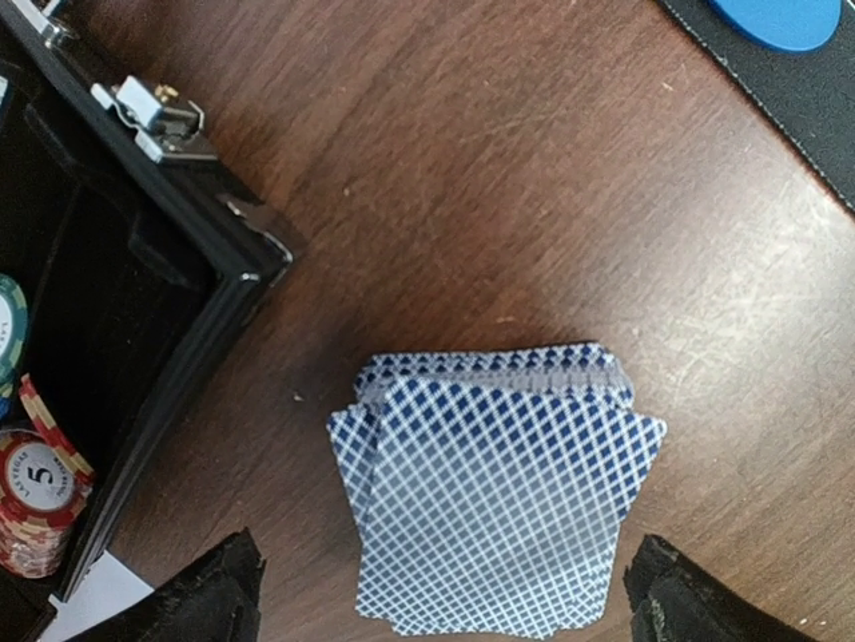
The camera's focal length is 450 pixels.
the open black case seen at [147, 308] left-right offset from the jaws: left by 8.2 centimeters
the open black case seen at [147, 308] along-axis distance ahead of gripper: 3.6 centimeters
wrist frame vert delta from the tool axis to the open black case seen at [147, 308]: up by 4.9 centimeters
